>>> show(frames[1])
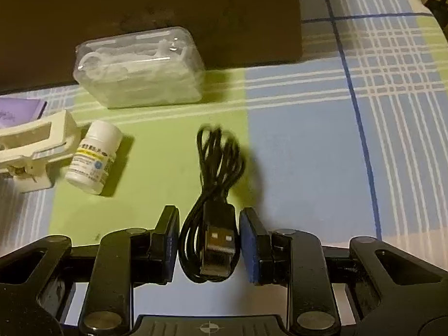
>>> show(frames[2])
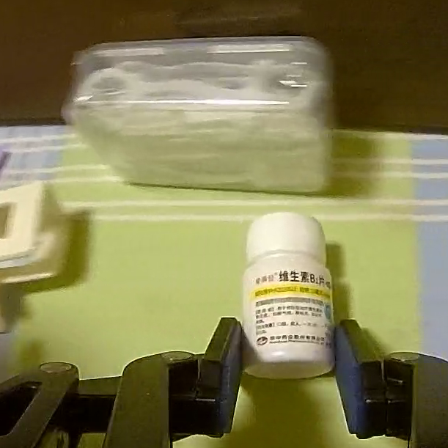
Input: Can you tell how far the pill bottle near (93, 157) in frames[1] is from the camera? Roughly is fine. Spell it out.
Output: Twenty-four centimetres.
